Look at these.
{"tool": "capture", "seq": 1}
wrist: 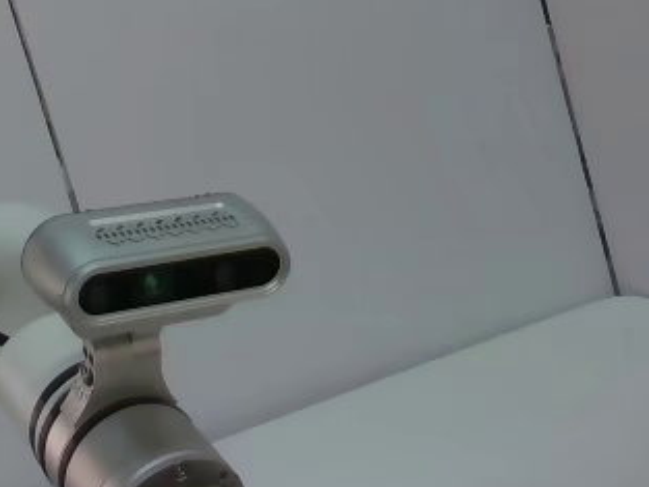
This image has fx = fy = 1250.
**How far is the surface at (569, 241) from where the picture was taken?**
around 102.4 cm

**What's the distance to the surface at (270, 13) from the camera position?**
around 93.1 cm

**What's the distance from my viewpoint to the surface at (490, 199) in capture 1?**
around 99.9 cm

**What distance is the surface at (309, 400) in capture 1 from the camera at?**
around 97.9 cm

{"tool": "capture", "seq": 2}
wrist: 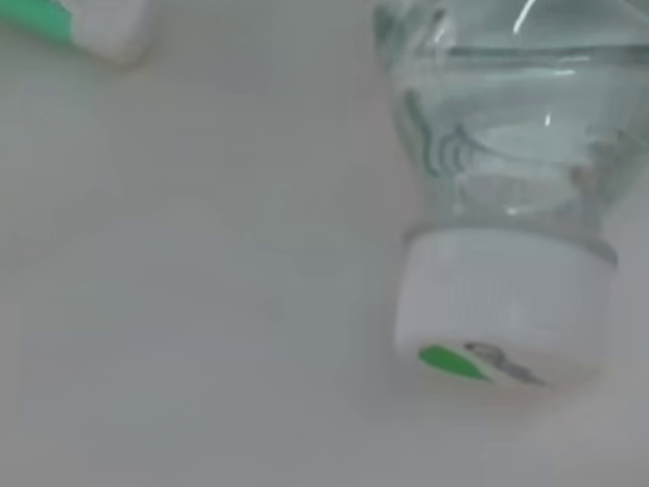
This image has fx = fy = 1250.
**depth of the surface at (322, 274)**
around 22.9 cm

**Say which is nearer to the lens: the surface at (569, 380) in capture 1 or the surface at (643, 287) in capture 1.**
the surface at (569, 380) in capture 1

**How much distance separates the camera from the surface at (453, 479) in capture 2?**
around 21.7 cm

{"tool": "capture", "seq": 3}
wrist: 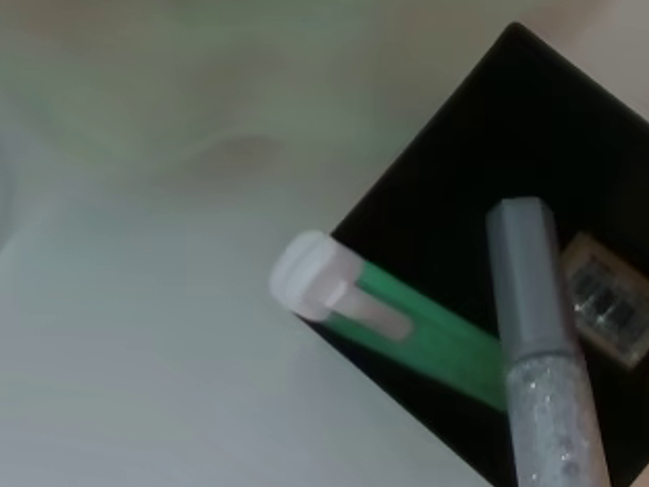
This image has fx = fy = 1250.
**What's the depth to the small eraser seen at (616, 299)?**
around 32.5 cm

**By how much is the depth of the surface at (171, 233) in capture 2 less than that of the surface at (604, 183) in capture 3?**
4.7 cm

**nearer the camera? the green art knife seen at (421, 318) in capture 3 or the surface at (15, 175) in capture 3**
the green art knife seen at (421, 318) in capture 3

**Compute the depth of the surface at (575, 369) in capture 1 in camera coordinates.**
around 88.6 cm

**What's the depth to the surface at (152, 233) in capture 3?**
around 35.3 cm

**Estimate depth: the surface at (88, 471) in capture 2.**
around 21.9 cm

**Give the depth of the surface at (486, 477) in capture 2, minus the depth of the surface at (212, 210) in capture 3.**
-13.5 cm

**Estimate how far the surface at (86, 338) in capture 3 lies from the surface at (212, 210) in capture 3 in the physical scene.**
around 5.0 cm

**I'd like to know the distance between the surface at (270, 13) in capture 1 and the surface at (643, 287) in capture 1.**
around 36.7 cm

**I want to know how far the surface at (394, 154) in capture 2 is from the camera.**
around 23.5 cm

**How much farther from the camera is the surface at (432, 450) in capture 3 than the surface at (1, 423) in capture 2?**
11.6 cm

